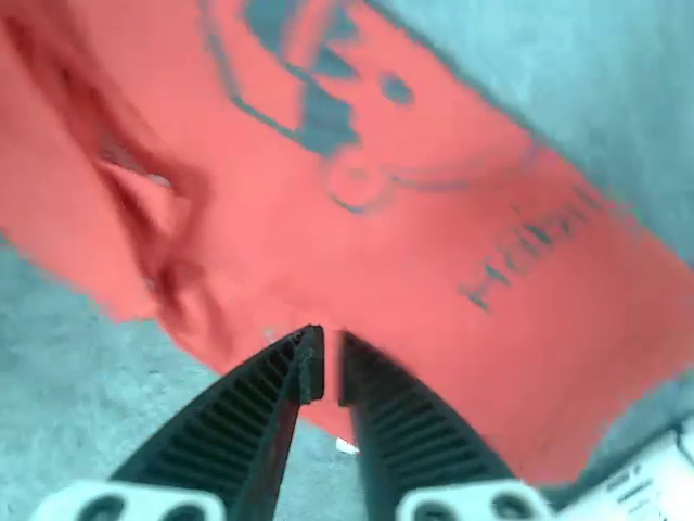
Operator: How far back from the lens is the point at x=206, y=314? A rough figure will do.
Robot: about 0.20 meters
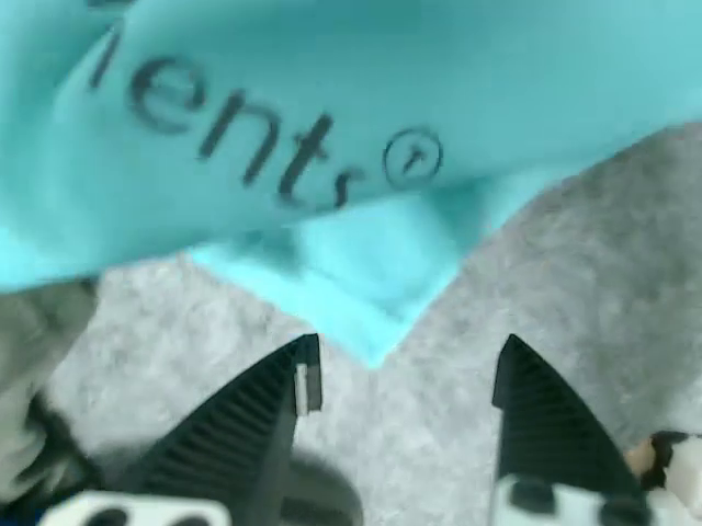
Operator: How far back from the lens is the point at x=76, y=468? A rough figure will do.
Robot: about 0.17 meters
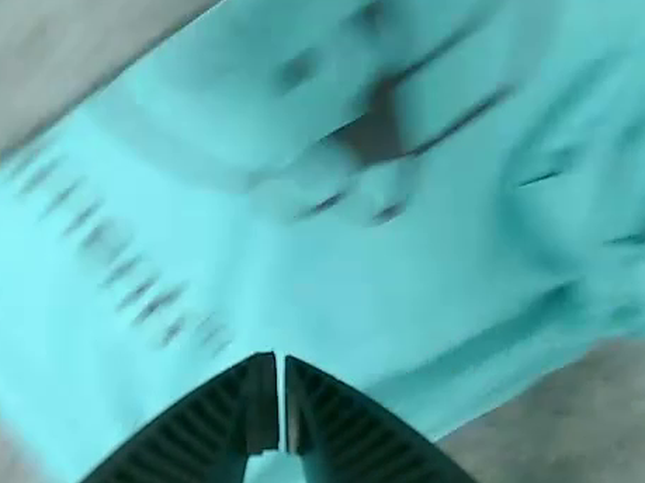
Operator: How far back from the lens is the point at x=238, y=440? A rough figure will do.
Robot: about 0.11 meters
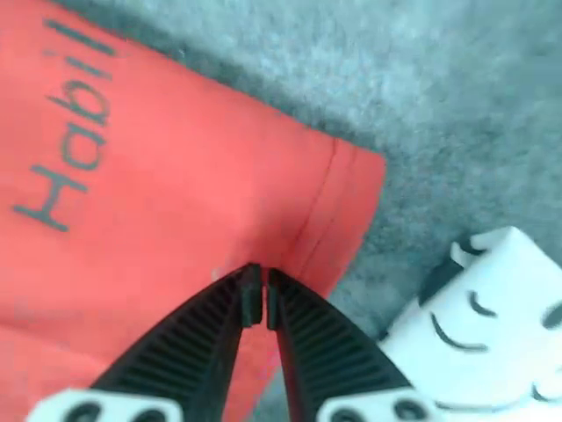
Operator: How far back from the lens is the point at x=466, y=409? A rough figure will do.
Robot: about 0.15 meters
